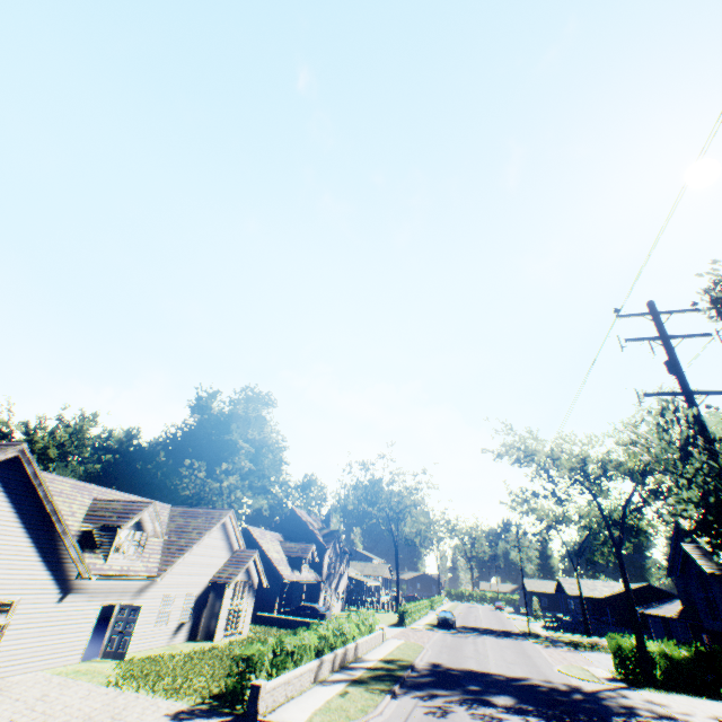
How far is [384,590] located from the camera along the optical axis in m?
71.4

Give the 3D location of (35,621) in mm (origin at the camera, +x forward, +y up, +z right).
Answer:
(14719, -10602, -13270)

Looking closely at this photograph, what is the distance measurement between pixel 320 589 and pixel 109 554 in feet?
99.9

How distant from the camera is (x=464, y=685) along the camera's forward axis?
18.5 meters

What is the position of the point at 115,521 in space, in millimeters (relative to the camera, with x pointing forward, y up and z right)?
(18672, -8315, -12691)

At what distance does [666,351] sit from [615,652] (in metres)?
25.4

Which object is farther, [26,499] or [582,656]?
[582,656]

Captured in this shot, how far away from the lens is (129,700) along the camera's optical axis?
41.6 feet

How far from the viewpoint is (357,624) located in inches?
961

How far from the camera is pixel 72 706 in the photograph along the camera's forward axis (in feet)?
38.5

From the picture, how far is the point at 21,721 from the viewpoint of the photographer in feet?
34.3

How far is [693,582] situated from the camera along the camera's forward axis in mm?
29844

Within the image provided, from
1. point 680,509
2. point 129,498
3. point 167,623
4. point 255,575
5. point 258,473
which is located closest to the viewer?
point 680,509

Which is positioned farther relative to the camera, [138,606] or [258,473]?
[258,473]

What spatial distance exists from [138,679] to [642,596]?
210 feet

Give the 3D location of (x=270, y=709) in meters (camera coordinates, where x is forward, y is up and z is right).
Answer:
(12.82, -12.36, -3.23)

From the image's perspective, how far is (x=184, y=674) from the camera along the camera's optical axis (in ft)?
51.9

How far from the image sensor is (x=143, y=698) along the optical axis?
42.4ft

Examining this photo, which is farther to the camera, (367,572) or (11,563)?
(367,572)

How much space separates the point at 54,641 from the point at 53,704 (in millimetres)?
4735

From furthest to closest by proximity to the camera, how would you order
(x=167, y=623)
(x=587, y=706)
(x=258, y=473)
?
(x=258, y=473), (x=167, y=623), (x=587, y=706)

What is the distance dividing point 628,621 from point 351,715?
57669 mm

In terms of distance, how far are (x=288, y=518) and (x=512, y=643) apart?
28.0 metres
